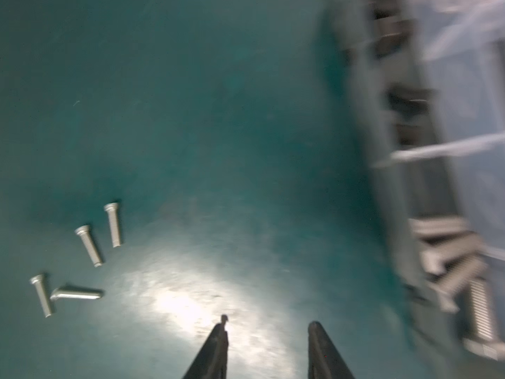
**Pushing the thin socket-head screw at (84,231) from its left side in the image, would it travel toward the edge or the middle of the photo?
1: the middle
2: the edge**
1

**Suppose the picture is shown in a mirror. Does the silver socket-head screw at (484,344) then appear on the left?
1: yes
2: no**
1

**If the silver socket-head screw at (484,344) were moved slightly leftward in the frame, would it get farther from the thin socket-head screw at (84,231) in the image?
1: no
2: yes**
1

